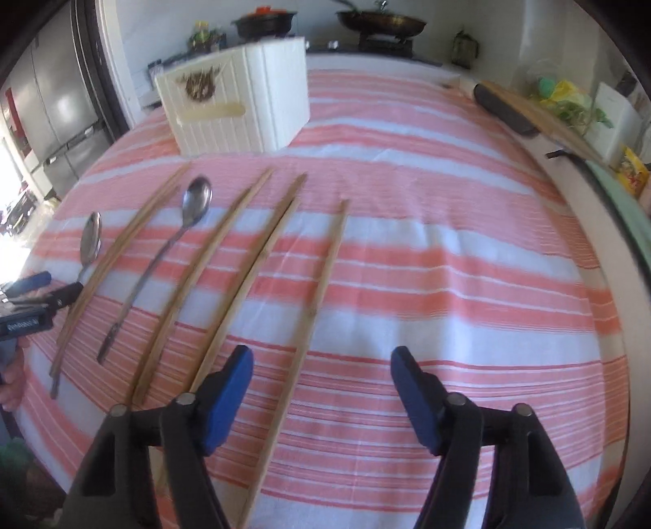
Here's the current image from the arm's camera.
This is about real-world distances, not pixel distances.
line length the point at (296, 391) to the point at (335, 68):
72.0 centimetres
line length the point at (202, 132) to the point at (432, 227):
26.1 centimetres
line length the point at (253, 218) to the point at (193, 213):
5.5 centimetres
